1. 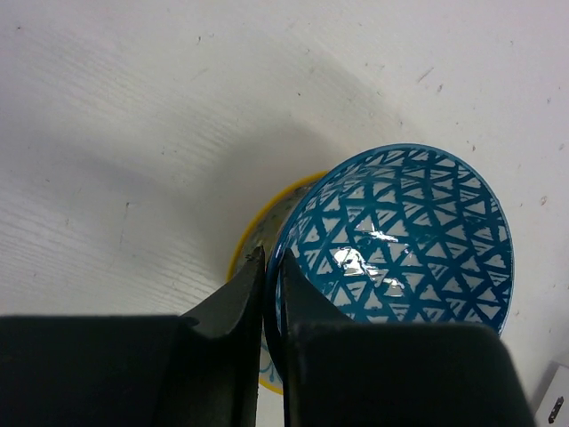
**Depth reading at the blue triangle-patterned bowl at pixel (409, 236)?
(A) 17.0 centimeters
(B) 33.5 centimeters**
A

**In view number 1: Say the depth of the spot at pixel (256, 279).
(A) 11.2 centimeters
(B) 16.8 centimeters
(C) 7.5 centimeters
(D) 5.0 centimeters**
A

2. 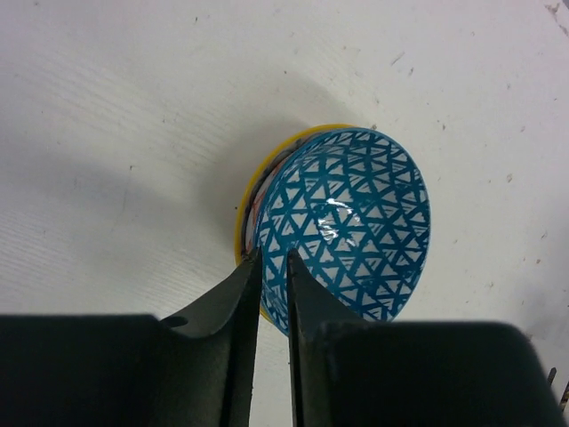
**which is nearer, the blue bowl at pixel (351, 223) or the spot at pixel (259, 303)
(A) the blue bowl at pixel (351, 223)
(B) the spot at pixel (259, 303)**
B

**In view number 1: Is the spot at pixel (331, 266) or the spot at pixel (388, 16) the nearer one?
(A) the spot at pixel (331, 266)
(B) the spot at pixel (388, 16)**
A

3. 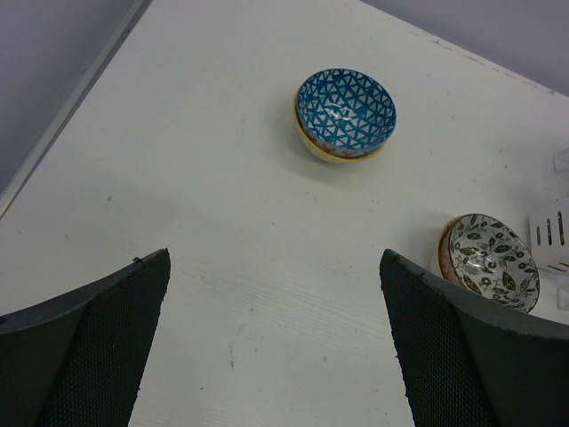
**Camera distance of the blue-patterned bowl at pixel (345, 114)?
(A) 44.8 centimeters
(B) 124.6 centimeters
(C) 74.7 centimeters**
A

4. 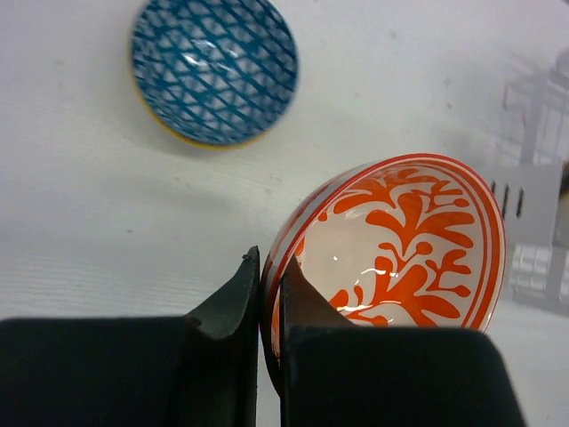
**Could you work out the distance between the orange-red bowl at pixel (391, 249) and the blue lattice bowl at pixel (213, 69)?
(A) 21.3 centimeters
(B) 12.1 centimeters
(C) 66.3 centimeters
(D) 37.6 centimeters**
A

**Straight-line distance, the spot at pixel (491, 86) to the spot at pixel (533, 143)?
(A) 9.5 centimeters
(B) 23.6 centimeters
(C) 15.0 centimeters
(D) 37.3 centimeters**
A

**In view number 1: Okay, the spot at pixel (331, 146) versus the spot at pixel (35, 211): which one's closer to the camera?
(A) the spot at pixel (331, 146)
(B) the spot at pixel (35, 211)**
B

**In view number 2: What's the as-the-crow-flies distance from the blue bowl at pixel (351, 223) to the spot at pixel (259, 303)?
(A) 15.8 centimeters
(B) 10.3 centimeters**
B

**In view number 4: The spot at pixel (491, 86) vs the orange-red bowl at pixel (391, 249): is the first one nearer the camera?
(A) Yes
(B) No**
B

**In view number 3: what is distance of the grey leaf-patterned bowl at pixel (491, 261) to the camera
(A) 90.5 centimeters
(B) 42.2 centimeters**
B

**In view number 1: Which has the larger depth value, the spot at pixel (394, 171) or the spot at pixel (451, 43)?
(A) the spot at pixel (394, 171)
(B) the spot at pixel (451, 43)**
B

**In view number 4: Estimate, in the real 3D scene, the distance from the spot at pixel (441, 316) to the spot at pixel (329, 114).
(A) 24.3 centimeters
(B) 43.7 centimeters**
A

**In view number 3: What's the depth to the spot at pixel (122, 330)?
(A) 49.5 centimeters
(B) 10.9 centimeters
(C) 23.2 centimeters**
B

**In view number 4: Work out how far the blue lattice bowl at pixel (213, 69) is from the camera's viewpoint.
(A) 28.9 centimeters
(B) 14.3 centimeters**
A

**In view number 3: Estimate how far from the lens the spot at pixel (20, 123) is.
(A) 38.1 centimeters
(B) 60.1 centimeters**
A

